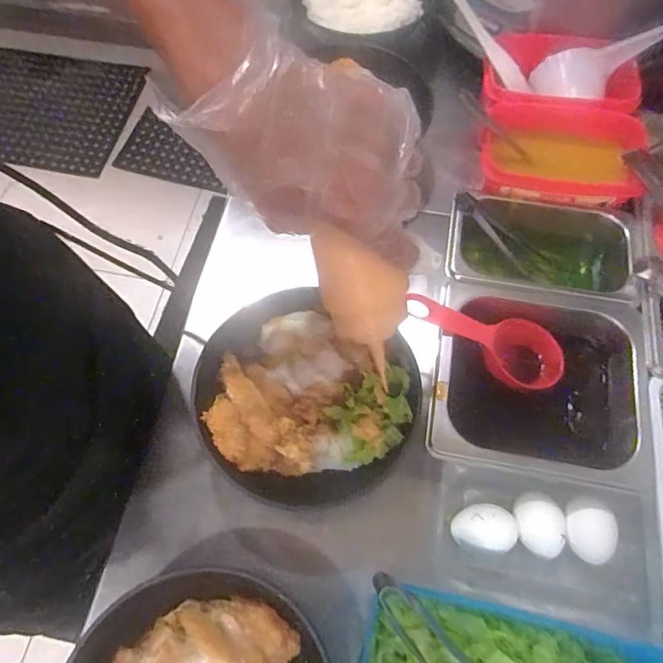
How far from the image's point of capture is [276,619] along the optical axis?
356 mm

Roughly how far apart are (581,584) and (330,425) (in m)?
0.241

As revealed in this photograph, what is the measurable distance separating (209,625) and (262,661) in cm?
4.4

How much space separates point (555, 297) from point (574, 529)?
0.195 meters

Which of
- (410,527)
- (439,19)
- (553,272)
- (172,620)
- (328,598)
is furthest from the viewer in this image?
(439,19)

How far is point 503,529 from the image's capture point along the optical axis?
388mm

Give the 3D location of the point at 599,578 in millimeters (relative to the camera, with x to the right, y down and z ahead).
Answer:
(217, 200, 401)

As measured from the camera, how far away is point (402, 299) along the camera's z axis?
1.151 feet

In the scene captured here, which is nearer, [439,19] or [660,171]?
[660,171]

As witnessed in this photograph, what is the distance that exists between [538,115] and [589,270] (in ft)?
0.560

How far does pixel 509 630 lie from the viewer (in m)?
0.341

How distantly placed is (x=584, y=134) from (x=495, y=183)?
11.7 centimetres

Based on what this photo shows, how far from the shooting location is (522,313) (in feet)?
1.471

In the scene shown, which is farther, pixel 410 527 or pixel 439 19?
pixel 439 19

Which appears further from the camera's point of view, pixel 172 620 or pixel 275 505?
pixel 275 505

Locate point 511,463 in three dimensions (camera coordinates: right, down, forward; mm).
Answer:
(140, 103, 386)

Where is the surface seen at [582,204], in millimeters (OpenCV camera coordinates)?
(249, -126, 492)

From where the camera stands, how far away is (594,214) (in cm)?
48.8

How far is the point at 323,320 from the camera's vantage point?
439mm

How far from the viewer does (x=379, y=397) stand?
403 millimetres

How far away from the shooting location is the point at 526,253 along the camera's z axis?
0.515 metres

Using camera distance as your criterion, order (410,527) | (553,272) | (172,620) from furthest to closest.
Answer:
(553,272) > (410,527) > (172,620)

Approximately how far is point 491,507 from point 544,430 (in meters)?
0.099
